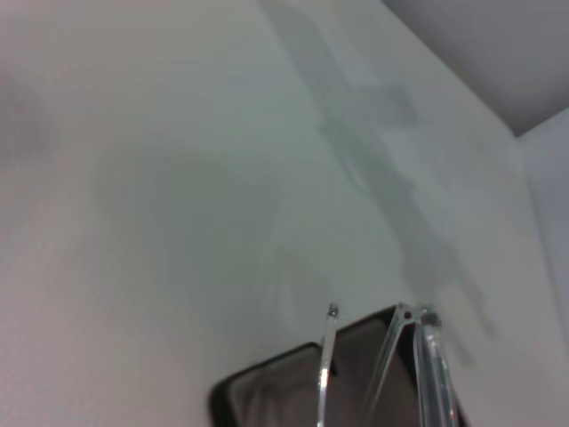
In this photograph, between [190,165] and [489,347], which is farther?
[489,347]

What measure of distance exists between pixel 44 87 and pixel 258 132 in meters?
0.124

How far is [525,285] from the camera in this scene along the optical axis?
49.6 cm

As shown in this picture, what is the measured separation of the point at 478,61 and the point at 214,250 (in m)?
0.435

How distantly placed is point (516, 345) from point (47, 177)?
37.2cm

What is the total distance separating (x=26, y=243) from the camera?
19.6cm

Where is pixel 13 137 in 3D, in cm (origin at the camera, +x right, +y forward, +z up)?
(-10.7, 20.9, 3.0)

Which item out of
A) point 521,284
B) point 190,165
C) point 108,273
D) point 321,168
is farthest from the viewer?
point 521,284

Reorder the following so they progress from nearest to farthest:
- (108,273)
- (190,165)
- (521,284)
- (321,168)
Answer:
1. (108,273)
2. (190,165)
3. (321,168)
4. (521,284)

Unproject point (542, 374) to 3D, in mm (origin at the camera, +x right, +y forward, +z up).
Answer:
(206, 445, -131)

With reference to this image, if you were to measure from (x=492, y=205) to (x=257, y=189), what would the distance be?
30.9cm

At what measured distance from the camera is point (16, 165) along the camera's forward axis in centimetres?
20.6

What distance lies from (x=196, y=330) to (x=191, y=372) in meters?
0.018

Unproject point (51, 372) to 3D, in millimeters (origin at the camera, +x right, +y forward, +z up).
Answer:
(-81, 184, -53)

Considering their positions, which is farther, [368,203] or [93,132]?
[368,203]

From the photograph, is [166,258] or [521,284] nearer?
[166,258]

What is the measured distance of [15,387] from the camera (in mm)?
175

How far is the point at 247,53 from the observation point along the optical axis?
1.133ft

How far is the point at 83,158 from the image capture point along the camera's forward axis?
228 mm

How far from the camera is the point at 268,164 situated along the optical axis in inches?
12.39

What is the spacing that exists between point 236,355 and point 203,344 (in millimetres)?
18

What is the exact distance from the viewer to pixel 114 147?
0.795 ft

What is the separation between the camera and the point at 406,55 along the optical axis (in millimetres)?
537
